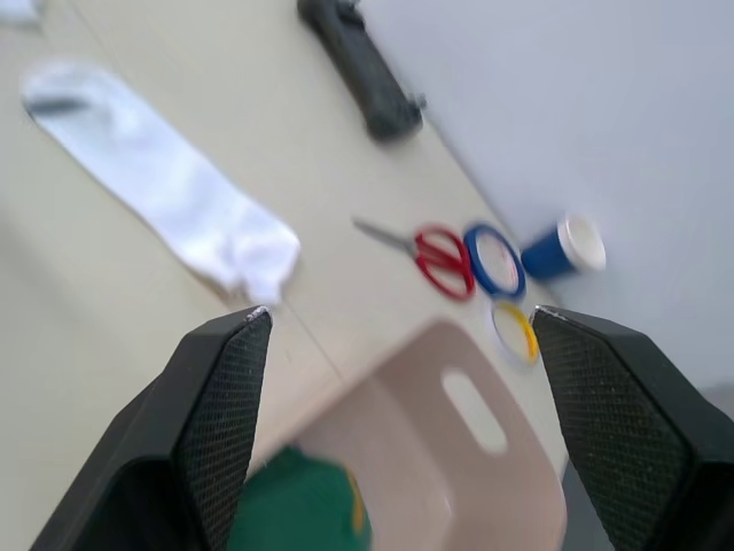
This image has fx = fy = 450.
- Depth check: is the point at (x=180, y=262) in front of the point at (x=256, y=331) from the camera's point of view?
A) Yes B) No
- B) No
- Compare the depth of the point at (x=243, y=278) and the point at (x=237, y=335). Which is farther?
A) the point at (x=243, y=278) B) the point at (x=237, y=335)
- A) the point at (x=243, y=278)
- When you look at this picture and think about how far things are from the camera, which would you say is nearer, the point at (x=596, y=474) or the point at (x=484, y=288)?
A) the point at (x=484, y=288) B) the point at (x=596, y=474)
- B) the point at (x=596, y=474)
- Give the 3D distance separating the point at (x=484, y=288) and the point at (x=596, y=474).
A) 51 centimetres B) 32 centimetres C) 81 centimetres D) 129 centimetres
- A) 51 centimetres
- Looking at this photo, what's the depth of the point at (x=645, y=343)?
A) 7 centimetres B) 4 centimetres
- A) 7 centimetres
